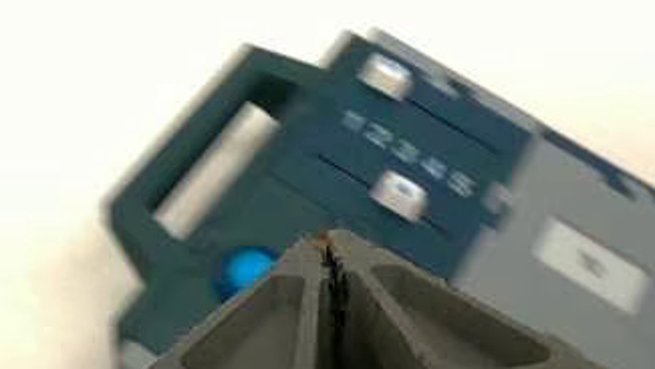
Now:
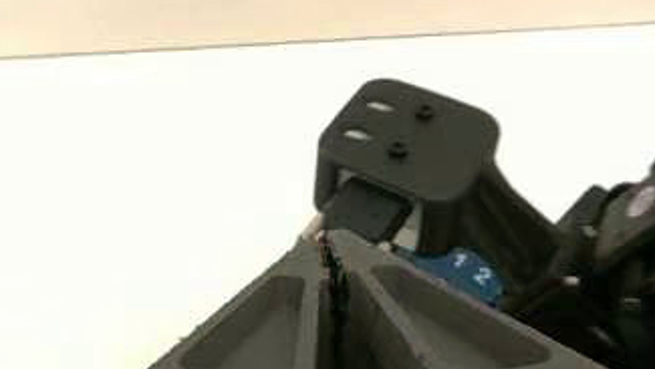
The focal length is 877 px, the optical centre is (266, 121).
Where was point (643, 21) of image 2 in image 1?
out of view
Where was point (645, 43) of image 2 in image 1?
out of view
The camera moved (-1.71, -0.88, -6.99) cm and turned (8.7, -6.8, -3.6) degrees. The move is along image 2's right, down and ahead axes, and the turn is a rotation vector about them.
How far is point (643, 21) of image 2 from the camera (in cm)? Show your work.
Match in image 1: out of view, so can't triangulate
Estimated depth: about 76.7 cm
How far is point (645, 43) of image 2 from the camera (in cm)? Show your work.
Match in image 1: out of view, so can't triangulate
Estimated depth: about 75.0 cm
